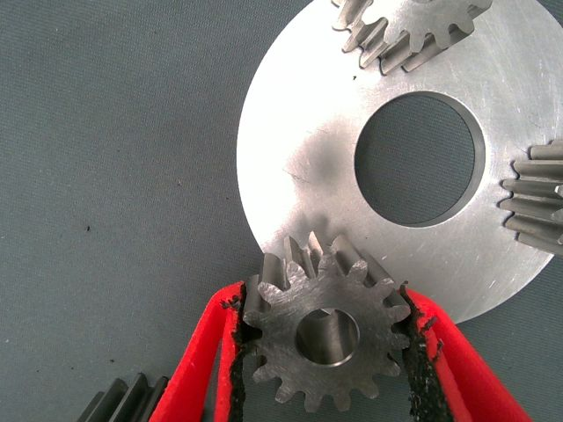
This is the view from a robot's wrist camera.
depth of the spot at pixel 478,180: 5 inches
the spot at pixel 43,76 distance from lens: 5 inches
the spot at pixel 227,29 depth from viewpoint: 5 inches
